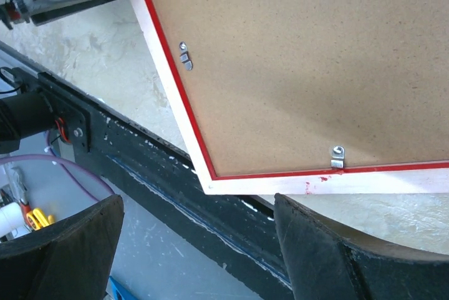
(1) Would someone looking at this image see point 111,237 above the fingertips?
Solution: no
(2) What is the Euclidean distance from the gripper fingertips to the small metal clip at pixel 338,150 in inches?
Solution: roughly 4 inches
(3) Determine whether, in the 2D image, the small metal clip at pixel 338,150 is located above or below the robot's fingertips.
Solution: above
